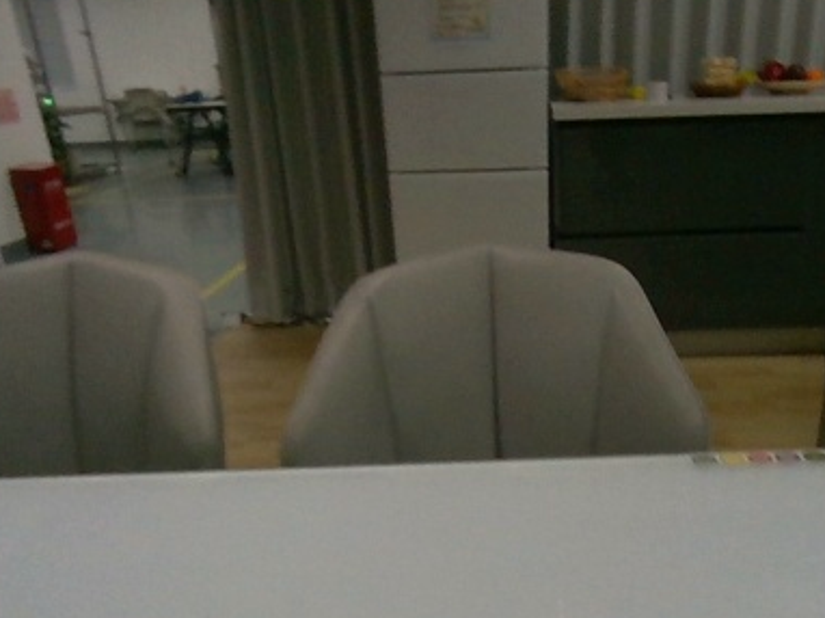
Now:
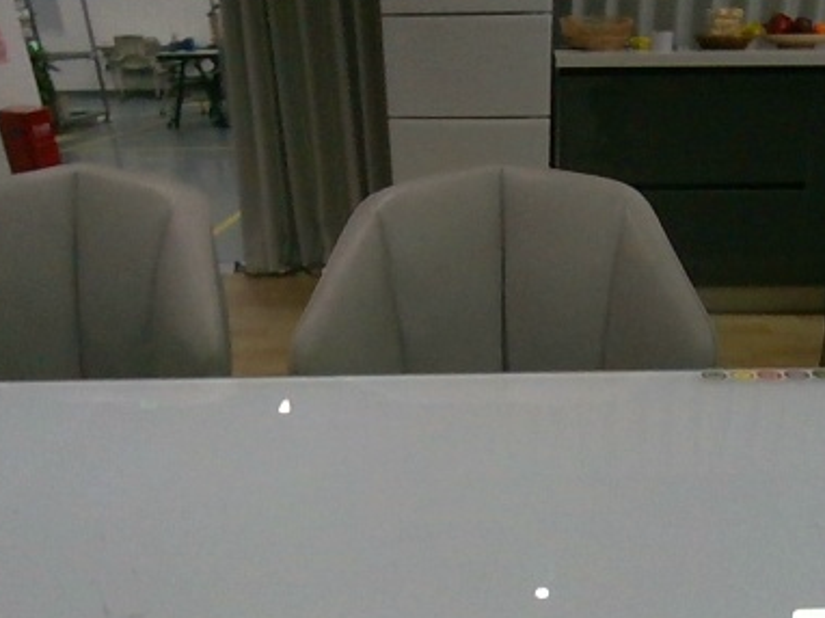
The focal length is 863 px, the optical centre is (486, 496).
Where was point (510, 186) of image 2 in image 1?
[499, 268]
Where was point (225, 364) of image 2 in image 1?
[219, 451]
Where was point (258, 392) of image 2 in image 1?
[248, 485]
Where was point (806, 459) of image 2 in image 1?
[795, 554]
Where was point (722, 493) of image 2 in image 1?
[709, 596]
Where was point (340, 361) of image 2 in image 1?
[331, 449]
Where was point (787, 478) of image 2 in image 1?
[775, 577]
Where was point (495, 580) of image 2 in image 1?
out of view
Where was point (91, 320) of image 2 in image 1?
[87, 408]
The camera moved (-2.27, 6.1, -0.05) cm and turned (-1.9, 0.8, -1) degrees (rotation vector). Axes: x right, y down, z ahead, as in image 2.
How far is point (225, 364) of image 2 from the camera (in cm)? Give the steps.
In image 1: (219, 451)
Lens distortion: small
With the camera's turn undone = (219, 451) rotated by (1.9, -0.8, 1) degrees = (206, 417)
Parallax in y = 417 − 364 = 53 px
Pixels from centre = 417 − 496 = -79 px
Depth = (focal length × move down − pixels from centre × move ahead) ÷ parallax = (863 × 6.1 − (-79) × (-0.05)) ÷ 53 = (5264.3 − 3.95) ÷ 53 = 5260.35 ÷ 53 = 99.3 cm
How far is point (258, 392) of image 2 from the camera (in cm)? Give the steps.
In image 1: (248, 485)
Lens distortion: small
With the camera's turn undone = (248, 485) rotated by (1.9, -0.8, 1) degrees = (235, 452)
Parallax in y = 452 − 392 = 60 px
Pixels from centre = 452 − 496 = -44 px
Depth = (focal length × move down − pixels from centre × move ahead) ÷ parallax = (863 × 6.1 − (-44) × (-0.05)) ÷ 60 = (5264.3 − 2.2) ÷ 60 = 5262.1 ÷ 60 = 87.7 cm
